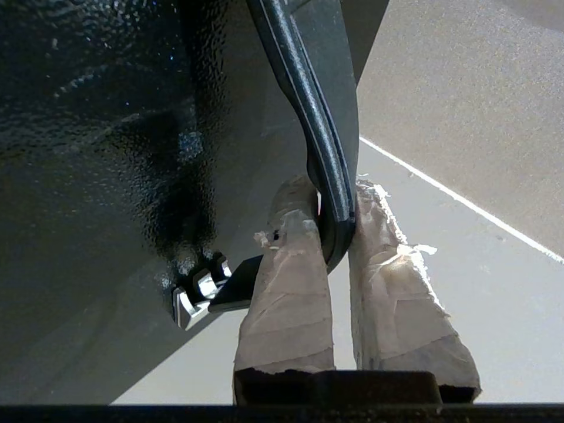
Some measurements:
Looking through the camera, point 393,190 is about 0.435 m away.
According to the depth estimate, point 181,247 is 0.128 m from the camera.
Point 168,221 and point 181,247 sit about 0.015 m from each other.
